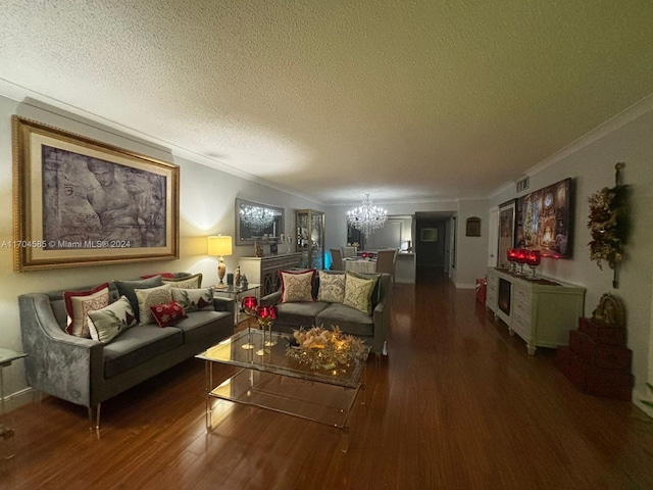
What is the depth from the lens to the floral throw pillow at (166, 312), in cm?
258.6
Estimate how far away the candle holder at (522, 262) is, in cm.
380.1
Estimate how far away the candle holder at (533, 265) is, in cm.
362.9
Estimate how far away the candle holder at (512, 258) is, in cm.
404.7
